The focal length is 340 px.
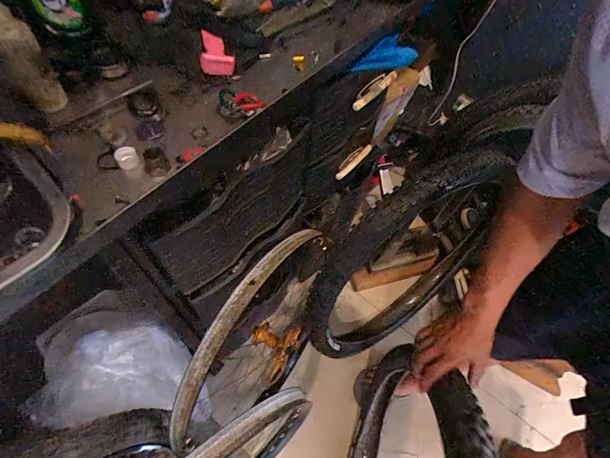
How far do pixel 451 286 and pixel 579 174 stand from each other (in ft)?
2.916

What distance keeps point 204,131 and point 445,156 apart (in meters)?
0.975

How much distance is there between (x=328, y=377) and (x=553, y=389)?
0.696 m

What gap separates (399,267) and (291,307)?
0.489m

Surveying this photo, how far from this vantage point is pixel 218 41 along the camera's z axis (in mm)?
498

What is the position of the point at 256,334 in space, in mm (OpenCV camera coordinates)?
(-125, 269, 865)

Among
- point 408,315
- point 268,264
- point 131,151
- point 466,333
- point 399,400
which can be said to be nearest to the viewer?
point 131,151

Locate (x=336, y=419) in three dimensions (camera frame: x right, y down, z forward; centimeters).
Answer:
(9.8, 58.5, 104.4)

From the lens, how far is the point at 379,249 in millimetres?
1169

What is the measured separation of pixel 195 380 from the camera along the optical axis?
570 millimetres

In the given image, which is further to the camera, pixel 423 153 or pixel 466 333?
pixel 423 153

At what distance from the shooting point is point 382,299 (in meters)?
1.248

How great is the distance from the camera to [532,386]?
106.4 cm

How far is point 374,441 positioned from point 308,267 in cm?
55.7

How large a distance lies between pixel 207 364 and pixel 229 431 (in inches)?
4.20

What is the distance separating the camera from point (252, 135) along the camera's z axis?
0.469 m

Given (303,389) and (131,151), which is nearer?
(131,151)

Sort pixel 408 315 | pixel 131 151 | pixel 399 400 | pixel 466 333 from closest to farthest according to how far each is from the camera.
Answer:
pixel 131 151 → pixel 466 333 → pixel 399 400 → pixel 408 315

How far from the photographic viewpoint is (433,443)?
3.342 ft

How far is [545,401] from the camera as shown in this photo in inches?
40.99

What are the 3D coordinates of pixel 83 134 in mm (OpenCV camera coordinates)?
(-250, -107, 383)

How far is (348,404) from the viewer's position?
106.7 cm

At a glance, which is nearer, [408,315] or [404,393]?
[404,393]
